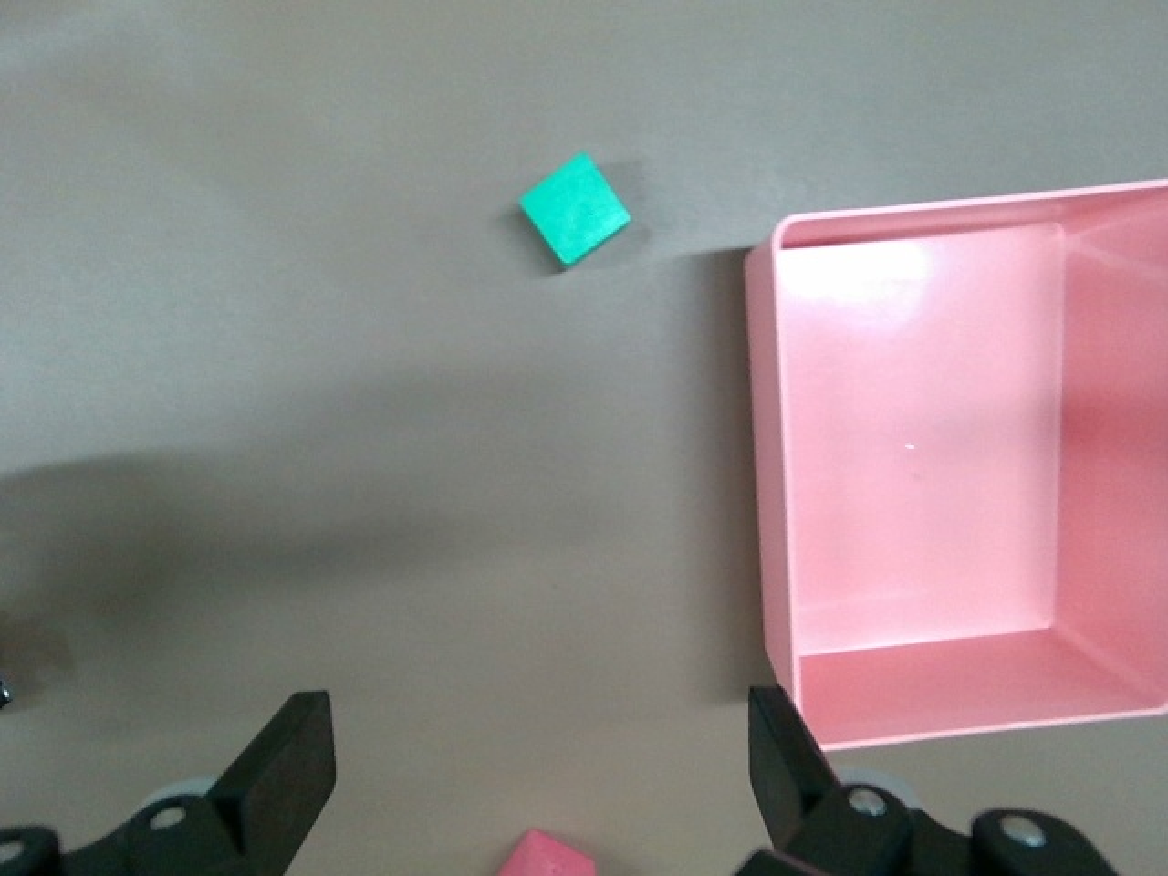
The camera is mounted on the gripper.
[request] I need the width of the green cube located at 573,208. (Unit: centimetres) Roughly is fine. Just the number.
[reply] 5
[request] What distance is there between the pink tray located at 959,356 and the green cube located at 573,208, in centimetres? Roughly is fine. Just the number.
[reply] 29
